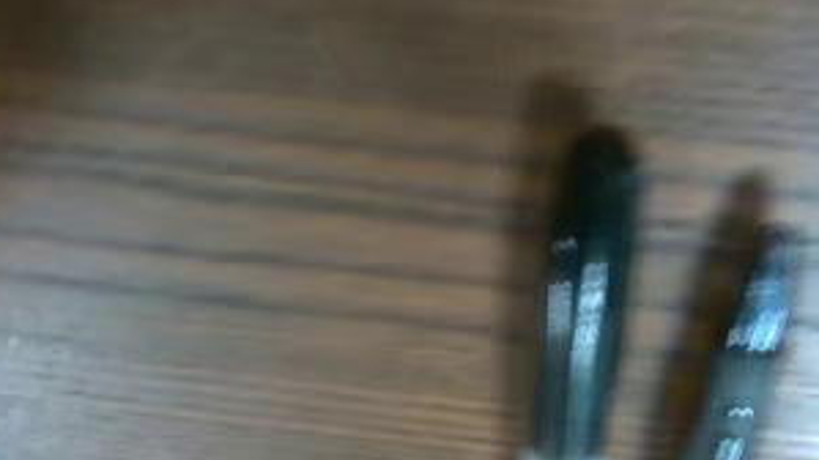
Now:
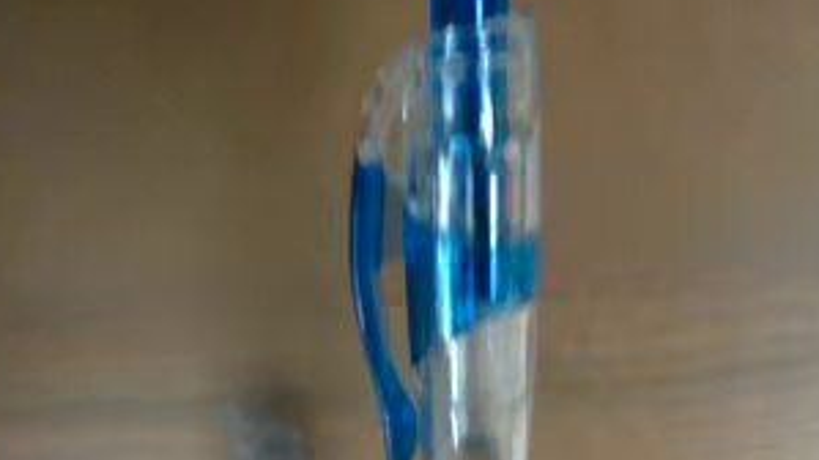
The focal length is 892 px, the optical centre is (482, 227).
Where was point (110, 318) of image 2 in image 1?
[495, 69]
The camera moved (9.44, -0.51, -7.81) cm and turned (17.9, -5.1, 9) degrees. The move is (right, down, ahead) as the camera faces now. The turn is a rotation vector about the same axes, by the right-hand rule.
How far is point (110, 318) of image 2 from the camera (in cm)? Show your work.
Same point in image 1: (495, 69)
Lens distortion: small
With the camera's turn undone = (495, 69) rotated by (-17.9, 5.1, -9) degrees = (572, 343)
Disparity in x = 572 - 110 = 462 px
Pixels from centre = 572 - 482 = 90 px
Depth = (focal length * move right - pixels from centre * move ahead) / disparity = (892 * 9.44 - 90 * (-7.81)) / 462 = (8420.48 - (-702.9)) / 462 = 9123.38 / 462 = 19.7 cm
